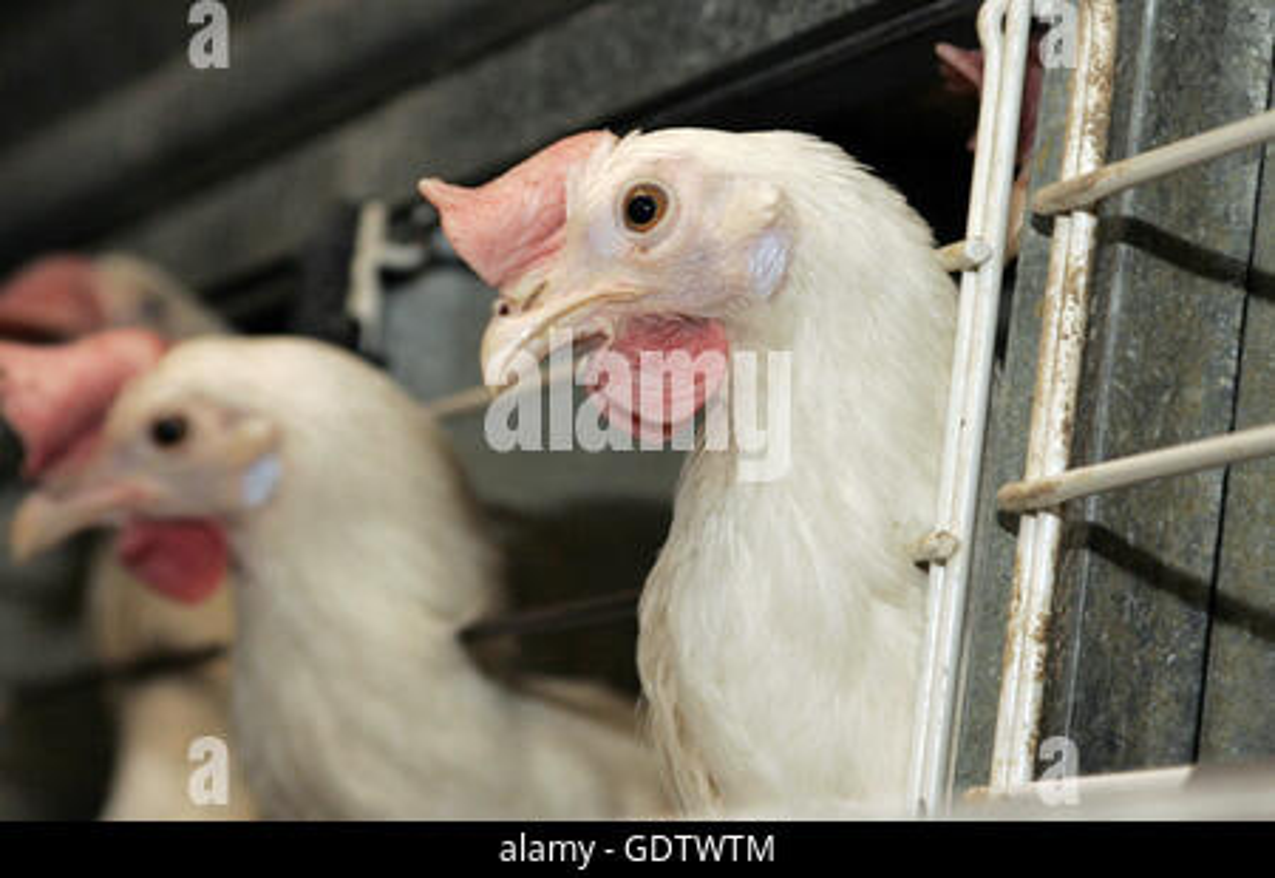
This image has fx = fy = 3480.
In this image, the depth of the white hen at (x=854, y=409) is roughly 74 cm.
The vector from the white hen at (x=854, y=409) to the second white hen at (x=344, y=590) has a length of 24 cm.
